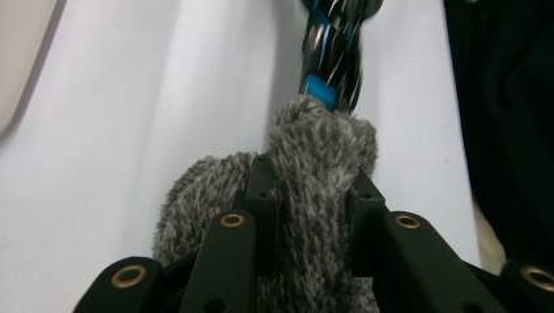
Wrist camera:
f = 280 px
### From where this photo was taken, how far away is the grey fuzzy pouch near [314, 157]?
3.2 in.

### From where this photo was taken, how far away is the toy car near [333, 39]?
4.9 in.

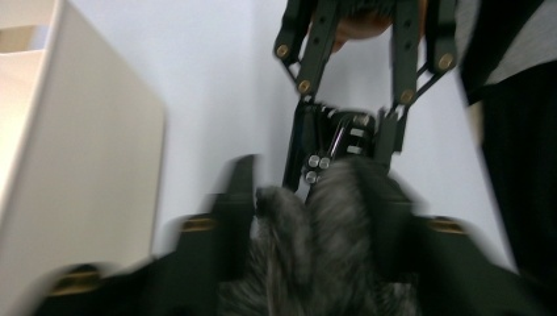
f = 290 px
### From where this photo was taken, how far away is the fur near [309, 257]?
3.5 in.

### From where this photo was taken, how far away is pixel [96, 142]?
7.8 in.

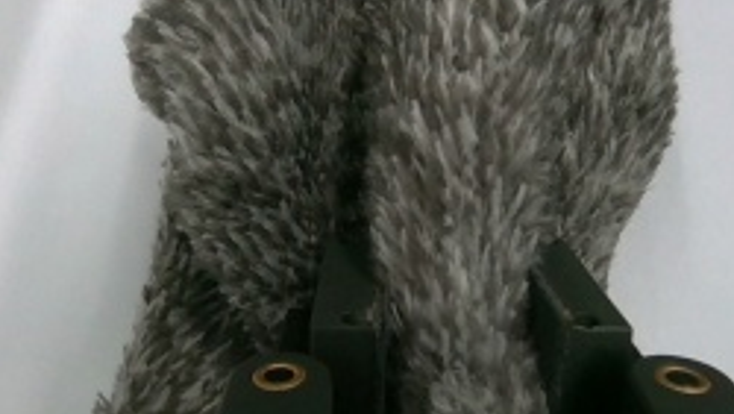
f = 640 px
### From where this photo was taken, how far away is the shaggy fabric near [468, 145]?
3.2 in.

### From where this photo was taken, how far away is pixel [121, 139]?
5.9 in.

